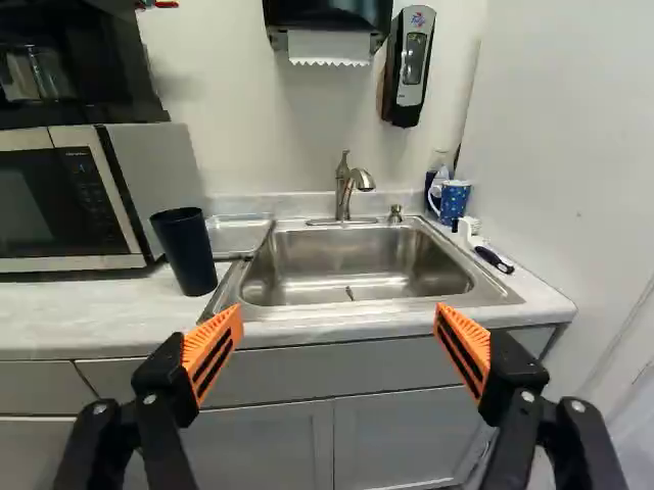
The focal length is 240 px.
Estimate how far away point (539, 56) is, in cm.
52.5
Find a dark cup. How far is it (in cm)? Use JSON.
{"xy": [186, 254], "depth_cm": 47.4}
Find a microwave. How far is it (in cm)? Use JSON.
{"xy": [95, 195], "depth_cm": 47.7}
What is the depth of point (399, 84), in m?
0.724
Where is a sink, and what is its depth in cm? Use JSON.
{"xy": [353, 267], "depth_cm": 90.3}
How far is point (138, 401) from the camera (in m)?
0.101
